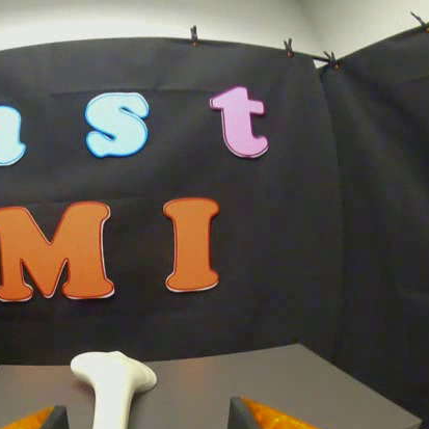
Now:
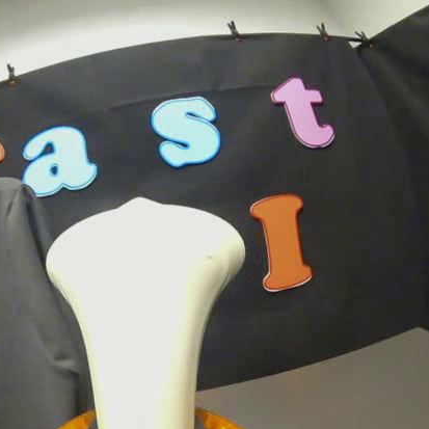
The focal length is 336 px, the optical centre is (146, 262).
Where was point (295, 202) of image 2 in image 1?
[211, 206]
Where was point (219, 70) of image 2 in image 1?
[165, 70]
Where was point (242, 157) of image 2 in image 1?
[167, 156]
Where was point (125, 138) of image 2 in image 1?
[57, 124]
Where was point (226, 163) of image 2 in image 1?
[150, 160]
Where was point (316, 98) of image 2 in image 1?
[257, 109]
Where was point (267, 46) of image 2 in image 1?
[223, 54]
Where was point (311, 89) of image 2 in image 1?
[254, 100]
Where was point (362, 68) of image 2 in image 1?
[318, 86]
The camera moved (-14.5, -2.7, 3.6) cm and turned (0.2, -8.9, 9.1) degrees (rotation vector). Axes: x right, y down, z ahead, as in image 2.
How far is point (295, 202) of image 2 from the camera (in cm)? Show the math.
Match in image 1: (211, 206)
Lens distortion: too large to triangulate
Estimated depth ≈ 95.7 cm
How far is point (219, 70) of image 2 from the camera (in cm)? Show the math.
Match in image 1: (165, 70)
Lens distortion: too large to triangulate
Estimated depth ≈ 93.3 cm
